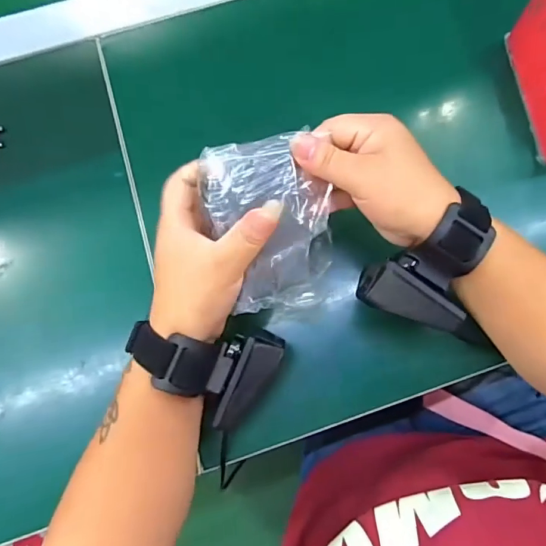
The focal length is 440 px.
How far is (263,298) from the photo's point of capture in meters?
0.314

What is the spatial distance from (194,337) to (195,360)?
0.054 ft

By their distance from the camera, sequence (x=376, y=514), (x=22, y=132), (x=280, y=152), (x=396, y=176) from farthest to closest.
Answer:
1. (x=22, y=132)
2. (x=376, y=514)
3. (x=280, y=152)
4. (x=396, y=176)

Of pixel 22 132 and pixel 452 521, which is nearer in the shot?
pixel 452 521

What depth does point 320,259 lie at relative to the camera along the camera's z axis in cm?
29.7

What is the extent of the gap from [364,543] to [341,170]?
23.4 centimetres

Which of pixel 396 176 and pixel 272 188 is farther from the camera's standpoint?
pixel 272 188

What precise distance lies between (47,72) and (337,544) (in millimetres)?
453

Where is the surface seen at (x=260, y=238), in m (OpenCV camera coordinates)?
(-0.004, -0.023, 0.272)

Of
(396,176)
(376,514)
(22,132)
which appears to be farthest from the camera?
(22,132)

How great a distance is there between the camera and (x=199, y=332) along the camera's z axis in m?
0.287

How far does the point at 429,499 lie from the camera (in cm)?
29.2

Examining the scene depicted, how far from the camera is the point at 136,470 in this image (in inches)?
11.66

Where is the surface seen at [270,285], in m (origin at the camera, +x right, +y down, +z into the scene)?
(0.002, 0.007, 0.308)

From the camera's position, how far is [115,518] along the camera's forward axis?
0.293m

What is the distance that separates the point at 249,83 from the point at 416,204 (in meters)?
0.401

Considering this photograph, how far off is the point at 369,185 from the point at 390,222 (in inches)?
1.00

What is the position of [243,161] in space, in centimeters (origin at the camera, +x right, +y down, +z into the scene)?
(-1.5, -7.0, 27.0)

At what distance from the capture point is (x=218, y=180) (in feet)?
0.903

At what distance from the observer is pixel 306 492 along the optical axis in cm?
47.4

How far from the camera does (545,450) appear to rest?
378mm

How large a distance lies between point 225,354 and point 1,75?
0.331 metres
